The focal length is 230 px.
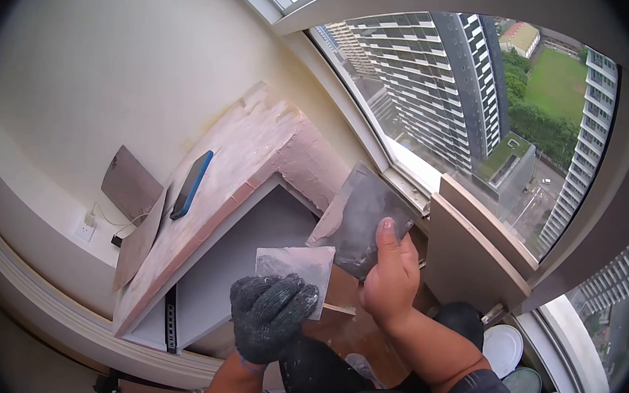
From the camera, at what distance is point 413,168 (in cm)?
148.9

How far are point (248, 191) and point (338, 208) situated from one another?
13.2cm

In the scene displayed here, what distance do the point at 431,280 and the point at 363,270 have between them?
0.628m

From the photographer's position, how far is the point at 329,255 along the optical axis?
0.886 ft

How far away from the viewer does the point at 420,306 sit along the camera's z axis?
771 millimetres

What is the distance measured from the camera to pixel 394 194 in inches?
9.23

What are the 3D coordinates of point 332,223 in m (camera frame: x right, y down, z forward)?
(0.021, 0.032, 0.269)

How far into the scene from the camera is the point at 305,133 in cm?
31.5

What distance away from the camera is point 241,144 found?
39.5 centimetres

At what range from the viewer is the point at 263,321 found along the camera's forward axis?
0.234 m

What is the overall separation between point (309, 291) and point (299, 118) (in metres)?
0.230

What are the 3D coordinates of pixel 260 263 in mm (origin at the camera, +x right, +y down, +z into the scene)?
(-77, 95, 314)

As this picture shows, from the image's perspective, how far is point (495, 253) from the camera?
33.9 cm

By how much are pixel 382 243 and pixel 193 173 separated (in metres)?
0.431

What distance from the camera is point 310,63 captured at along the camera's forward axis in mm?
634

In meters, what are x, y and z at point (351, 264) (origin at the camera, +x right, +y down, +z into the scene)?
(0.044, 0.080, 0.263)
